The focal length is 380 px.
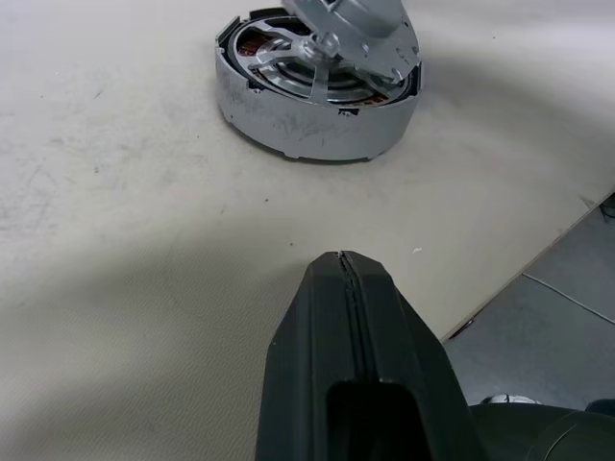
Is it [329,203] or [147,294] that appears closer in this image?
[147,294]

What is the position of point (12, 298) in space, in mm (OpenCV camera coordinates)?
(-81, 18, 103)

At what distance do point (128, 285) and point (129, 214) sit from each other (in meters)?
0.03

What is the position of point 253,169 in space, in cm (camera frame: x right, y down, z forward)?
(-2.0, -2.4, 14.4)

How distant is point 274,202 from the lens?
14.7cm

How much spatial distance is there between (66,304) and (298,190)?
0.271 feet

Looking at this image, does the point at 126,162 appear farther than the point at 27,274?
Yes

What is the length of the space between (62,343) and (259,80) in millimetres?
103

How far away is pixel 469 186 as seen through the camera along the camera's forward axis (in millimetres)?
158

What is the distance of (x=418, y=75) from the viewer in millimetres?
151

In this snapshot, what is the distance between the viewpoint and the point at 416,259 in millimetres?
132

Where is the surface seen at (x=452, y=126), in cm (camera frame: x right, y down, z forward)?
(7.0, -5.2, 18.3)

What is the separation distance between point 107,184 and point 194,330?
7.4cm

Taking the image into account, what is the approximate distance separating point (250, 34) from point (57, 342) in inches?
5.13

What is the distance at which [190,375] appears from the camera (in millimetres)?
95

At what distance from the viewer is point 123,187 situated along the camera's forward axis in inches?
5.55

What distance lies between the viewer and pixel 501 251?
0.14 m

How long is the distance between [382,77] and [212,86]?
0.07 m

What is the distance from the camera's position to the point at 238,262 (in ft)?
0.40

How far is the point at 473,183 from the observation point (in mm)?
160
